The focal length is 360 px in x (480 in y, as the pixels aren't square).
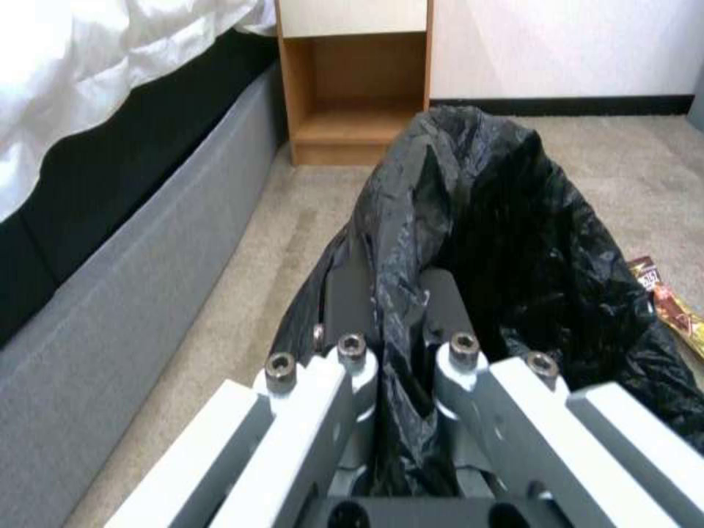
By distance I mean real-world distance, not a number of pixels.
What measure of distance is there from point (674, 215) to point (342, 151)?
0.81 meters

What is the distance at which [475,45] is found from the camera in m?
1.15

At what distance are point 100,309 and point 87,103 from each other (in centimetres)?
19.9

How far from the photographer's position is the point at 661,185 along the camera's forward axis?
2.888ft

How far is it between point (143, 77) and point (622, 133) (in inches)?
50.03

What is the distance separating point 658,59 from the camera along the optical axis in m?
1.08

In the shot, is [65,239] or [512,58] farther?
[512,58]

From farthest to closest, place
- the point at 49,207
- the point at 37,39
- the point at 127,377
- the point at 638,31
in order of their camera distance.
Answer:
the point at 638,31 > the point at 127,377 > the point at 49,207 > the point at 37,39

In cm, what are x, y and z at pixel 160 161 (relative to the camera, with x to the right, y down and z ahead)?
(-33.5, -13.1, 61.8)

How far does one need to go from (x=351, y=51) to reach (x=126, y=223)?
88.3 centimetres

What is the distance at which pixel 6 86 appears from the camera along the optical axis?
305 millimetres

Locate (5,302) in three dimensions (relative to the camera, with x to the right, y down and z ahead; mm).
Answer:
(-379, 34, 384)

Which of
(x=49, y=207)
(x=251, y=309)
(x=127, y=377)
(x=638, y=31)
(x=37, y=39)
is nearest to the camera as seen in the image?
(x=37, y=39)

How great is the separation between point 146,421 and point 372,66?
1.03 metres

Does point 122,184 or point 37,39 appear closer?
point 37,39

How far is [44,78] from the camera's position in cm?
34.1

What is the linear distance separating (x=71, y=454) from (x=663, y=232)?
1092 mm

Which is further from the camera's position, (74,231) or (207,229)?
(207,229)

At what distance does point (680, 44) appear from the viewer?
3.469 feet

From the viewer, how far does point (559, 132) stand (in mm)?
1121

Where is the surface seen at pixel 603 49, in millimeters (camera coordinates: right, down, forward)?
(777, -493, 1096)

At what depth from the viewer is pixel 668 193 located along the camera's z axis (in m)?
0.85

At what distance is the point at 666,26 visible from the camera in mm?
1042
